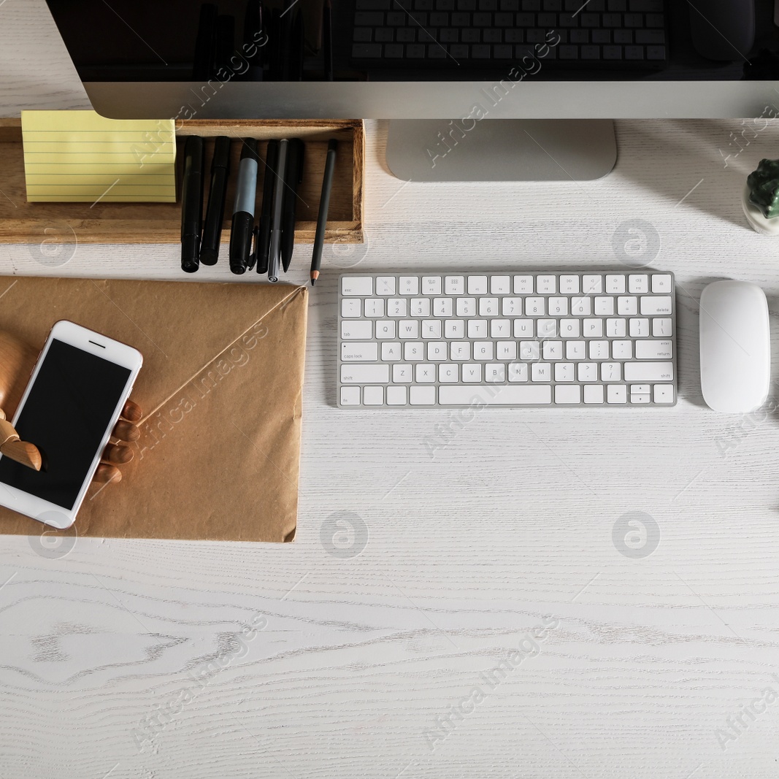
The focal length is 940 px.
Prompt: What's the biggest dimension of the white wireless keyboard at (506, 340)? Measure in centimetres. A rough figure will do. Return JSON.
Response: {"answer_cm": 27}

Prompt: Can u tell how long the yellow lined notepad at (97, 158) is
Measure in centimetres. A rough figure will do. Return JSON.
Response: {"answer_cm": 12}

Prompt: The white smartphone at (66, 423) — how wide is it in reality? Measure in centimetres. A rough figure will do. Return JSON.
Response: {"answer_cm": 8}

